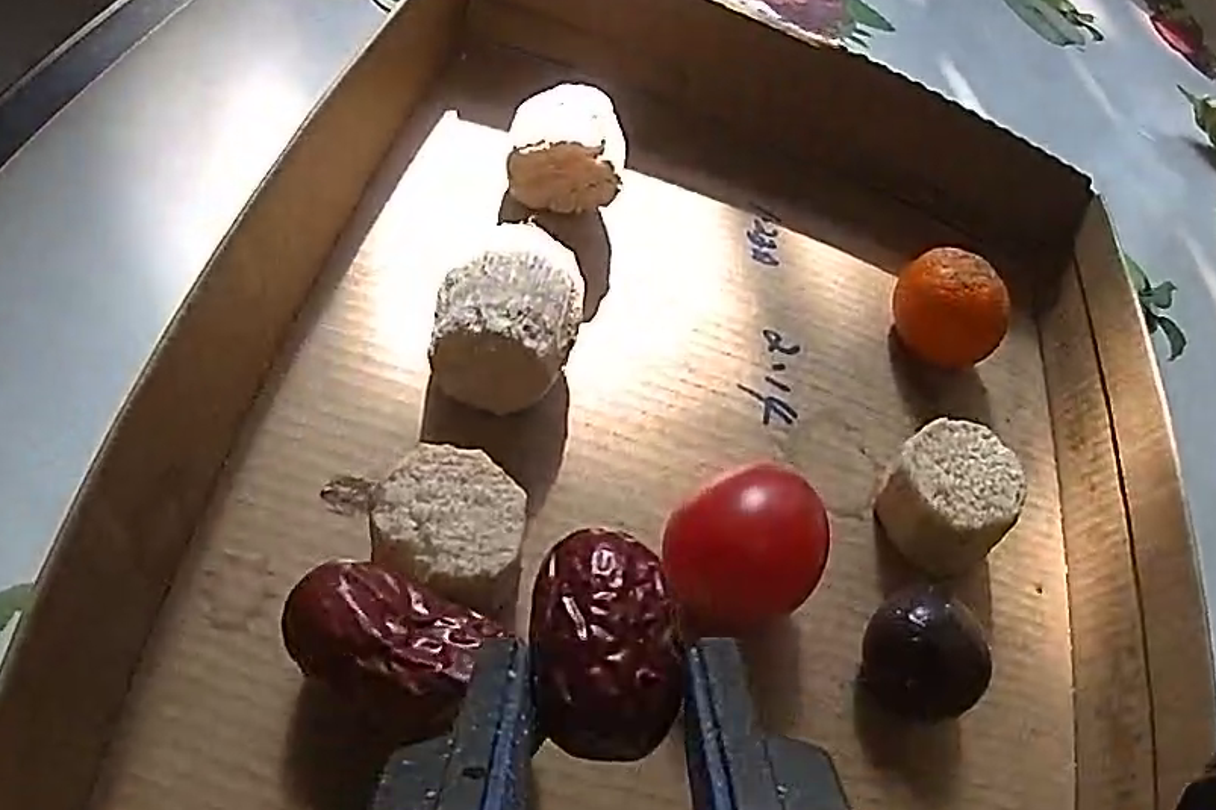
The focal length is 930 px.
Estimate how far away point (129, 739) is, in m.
0.131
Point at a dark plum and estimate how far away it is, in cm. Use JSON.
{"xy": [927, 648], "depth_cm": 16.3}
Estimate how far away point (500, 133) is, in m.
0.232
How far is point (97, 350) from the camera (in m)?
0.159
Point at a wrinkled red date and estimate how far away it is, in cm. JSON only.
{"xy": [606, 641], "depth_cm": 11.7}
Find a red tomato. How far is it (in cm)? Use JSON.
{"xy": [745, 542], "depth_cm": 15.6}
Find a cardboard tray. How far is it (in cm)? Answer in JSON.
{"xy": [250, 373], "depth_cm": 16.7}
